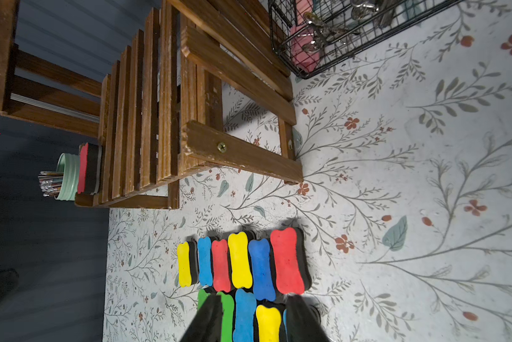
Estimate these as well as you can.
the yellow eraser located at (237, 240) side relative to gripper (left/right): left
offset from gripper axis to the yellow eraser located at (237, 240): left: 2.9cm, then down: 11.9cm
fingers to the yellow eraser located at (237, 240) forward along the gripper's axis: 18.1cm
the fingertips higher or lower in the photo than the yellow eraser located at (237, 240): lower
